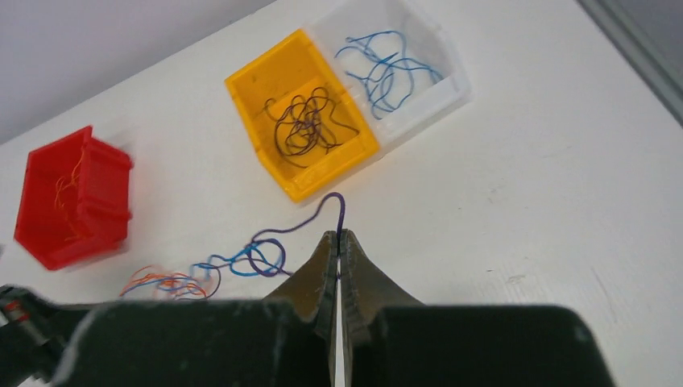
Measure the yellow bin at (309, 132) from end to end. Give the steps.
True span: about 18.4 cm
Edge pixels: (257, 58), (338, 176)
Span in pixels = sqrt((338 - 257)^2 + (176 - 58)^2) = 143 px
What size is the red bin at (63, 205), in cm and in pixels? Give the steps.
True span: about 20.2 cm
Edge pixels: (65, 265), (90, 126)
Span in pixels = sqrt((90 - 65)^2 + (265 - 126)^2) = 141 px
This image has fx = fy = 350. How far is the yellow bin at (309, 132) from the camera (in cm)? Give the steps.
Depth = focal length * true span / span in pixels = 350 * 18.4 / 143 = 45.0 cm
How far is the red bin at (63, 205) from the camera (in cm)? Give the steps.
Depth = focal length * true span / span in pixels = 350 * 20.2 / 141 = 50.1 cm
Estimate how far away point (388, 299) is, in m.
0.077
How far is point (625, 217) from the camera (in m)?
0.326
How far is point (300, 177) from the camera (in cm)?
40.6
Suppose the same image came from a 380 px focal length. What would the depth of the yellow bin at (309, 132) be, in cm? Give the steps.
Depth = focal length * true span / span in pixels = 380 * 18.4 / 143 = 48.9 cm
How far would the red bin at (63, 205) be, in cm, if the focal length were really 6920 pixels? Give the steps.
Depth = focal length * true span / span in pixels = 6920 * 20.2 / 141 = 991.4 cm
